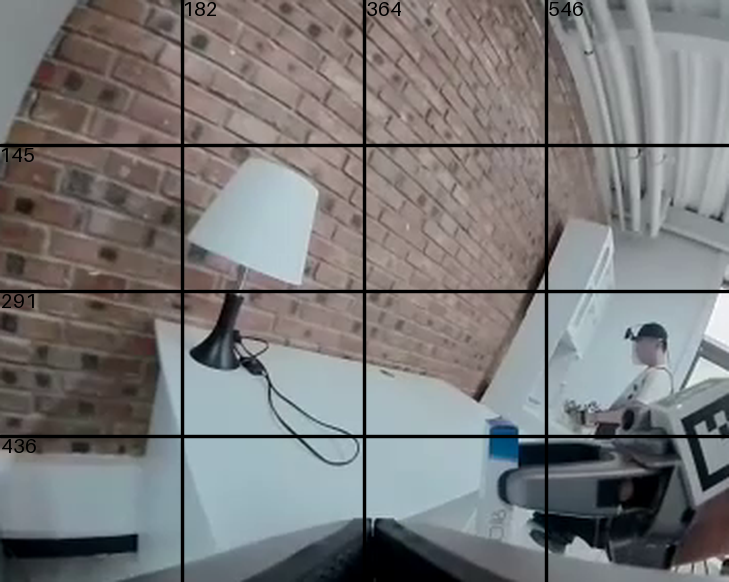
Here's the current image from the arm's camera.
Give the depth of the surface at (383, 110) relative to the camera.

Approximately 0.881 m

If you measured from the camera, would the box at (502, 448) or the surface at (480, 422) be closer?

The box at (502, 448)

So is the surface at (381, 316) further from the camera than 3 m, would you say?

Nope

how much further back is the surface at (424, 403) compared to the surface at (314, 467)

Approximately 0.560 m

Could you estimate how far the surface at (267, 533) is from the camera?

Approximately 0.230 m

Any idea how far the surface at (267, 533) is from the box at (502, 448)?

Approximately 0.231 m

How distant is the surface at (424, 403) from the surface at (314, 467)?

Approximately 0.628 m

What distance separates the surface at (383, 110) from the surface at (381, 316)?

Approximately 0.655 m

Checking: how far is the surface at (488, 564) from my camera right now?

Approximately 0.056 m

